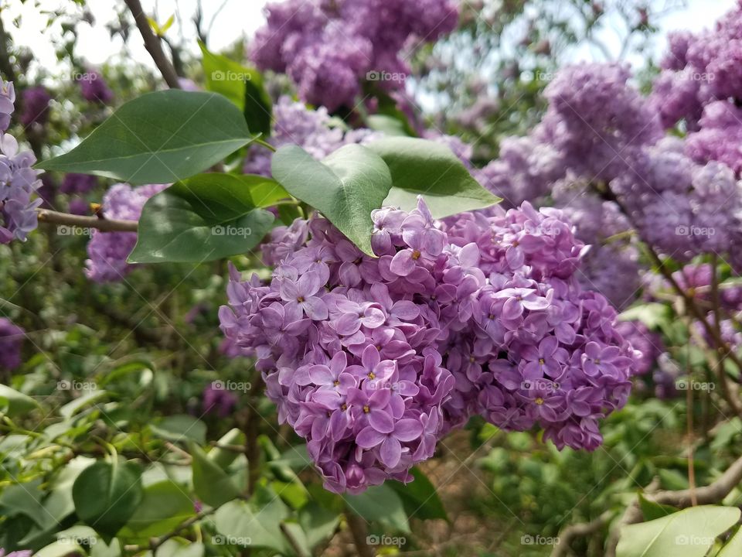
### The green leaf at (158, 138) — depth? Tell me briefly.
Estimated at 33.5 centimeters.

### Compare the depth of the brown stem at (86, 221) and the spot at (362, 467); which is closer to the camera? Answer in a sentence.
It's the spot at (362, 467).

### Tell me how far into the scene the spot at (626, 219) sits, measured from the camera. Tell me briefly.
Depth: 46.2 centimeters.

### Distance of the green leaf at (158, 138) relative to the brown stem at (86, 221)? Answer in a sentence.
That's roughly 5.3 centimeters.

